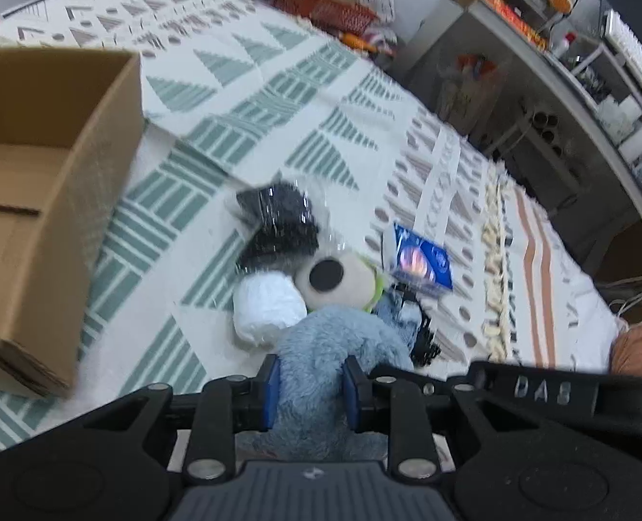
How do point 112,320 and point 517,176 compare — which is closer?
point 112,320

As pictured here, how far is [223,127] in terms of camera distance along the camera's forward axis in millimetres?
299

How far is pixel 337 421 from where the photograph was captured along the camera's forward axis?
0.423ft

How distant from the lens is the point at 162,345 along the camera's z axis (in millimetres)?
198

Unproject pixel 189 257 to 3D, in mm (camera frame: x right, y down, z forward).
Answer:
(-90, -3, 237)

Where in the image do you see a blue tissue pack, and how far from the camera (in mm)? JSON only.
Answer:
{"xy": [421, 263], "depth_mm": 311}

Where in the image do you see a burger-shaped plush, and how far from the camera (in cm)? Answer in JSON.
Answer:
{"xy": [335, 278], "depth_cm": 23.6}

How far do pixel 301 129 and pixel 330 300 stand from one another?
7.81 inches

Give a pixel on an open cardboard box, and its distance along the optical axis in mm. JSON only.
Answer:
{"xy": [17, 206], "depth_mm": 185}

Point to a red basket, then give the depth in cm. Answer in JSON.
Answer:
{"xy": [325, 5], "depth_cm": 52.3}

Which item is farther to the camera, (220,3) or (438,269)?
(220,3)

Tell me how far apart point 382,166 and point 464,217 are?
0.463 ft

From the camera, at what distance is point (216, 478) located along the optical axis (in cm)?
5.5

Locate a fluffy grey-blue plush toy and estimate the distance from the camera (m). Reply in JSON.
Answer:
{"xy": [331, 341], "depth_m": 0.148}

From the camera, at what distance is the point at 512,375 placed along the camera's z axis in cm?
9.6

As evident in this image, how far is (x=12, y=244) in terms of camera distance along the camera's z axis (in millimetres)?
177

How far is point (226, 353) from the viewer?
0.706 feet

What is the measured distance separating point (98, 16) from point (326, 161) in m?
0.381

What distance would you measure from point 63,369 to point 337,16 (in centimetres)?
68.1

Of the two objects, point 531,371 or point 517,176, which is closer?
point 531,371

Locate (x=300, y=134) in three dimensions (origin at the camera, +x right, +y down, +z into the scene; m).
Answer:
(-0.020, -0.125, 0.342)

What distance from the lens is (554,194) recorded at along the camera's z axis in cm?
91.0
